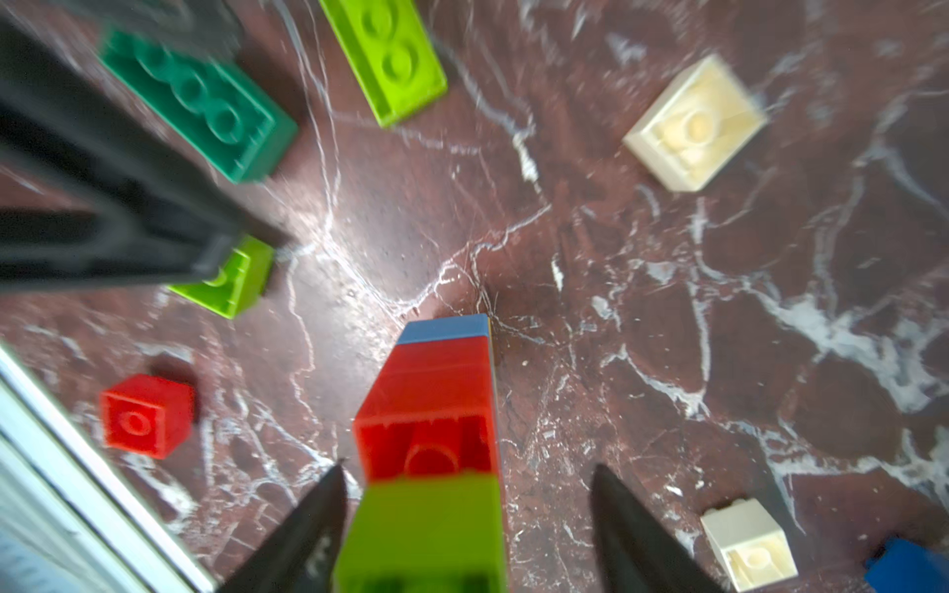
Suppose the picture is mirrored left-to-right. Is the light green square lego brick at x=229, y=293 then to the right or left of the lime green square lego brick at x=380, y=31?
Right.
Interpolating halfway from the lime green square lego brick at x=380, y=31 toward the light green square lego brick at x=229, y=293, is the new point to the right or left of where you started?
Left.
